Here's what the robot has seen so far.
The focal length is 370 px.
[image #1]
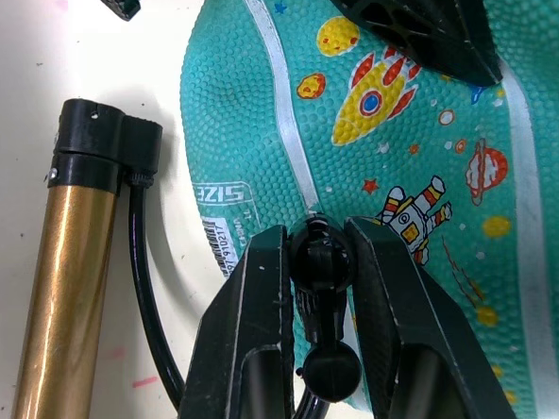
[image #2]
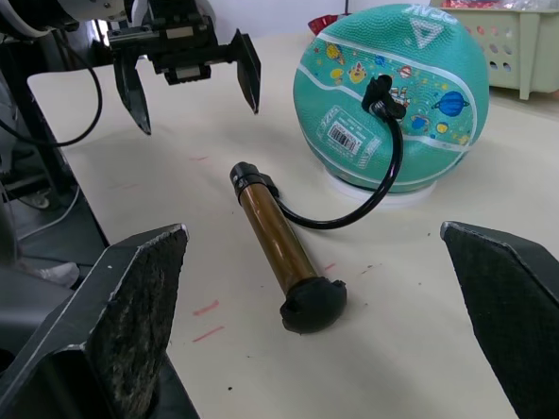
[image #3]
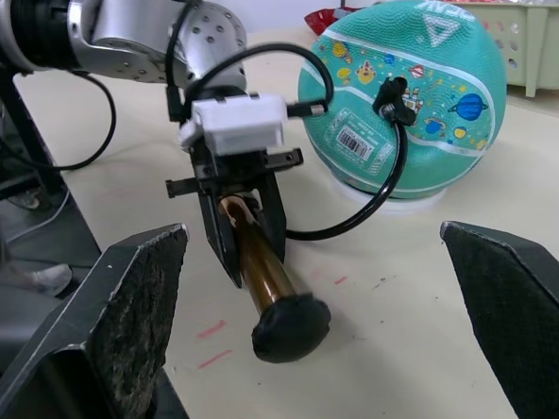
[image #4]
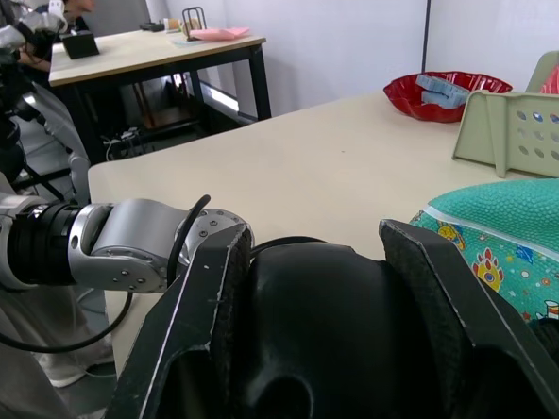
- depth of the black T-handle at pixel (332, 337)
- 6.6 centimeters
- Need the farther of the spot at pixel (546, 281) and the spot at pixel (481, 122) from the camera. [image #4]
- the spot at pixel (481, 122)
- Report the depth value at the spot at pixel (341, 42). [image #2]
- 34.2 centimeters
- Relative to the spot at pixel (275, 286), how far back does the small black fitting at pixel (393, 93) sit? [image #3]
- 5.2 centimeters
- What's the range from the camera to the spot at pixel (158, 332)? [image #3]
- 7.9 centimeters
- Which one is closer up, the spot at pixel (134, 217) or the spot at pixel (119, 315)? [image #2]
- the spot at pixel (119, 315)
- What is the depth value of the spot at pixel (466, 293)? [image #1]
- 9.4 centimeters
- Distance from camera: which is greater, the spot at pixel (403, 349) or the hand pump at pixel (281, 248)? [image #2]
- the hand pump at pixel (281, 248)
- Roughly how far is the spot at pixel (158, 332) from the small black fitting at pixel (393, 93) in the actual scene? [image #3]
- 24.9 centimeters
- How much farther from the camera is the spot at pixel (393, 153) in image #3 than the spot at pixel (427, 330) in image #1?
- 22.0 centimeters
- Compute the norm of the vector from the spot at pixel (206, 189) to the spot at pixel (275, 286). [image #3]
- 8.3 centimeters
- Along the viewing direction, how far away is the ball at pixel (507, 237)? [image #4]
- 22.1 centimeters
